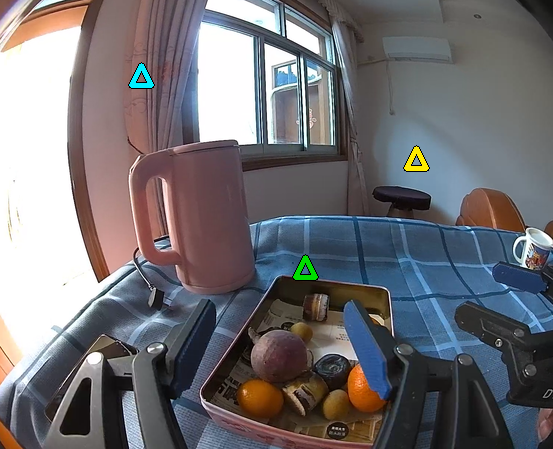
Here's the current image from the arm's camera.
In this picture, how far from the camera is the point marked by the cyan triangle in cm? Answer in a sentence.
Seen from the camera, the point marked by the cyan triangle lies at a depth of 64.3 centimeters.
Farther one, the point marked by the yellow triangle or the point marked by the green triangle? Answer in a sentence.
Seen from the camera, of the point marked by the yellow triangle and the point marked by the green triangle the further one is the point marked by the yellow triangle.
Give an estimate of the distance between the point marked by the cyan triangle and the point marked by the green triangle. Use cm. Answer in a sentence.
The direct distance between the point marked by the cyan triangle and the point marked by the green triangle works out to 93.5 centimeters.
